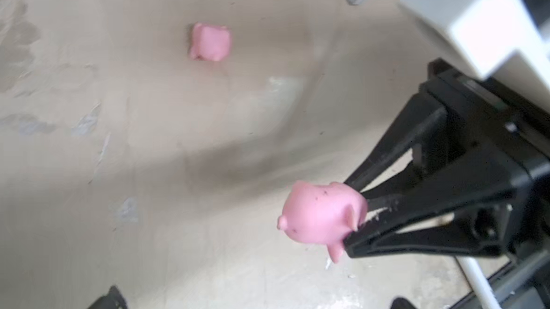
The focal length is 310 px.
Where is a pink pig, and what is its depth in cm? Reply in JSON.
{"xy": [324, 212], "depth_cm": 15.6}
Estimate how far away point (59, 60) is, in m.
0.249
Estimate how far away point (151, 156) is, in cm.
24.9
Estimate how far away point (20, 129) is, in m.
0.226
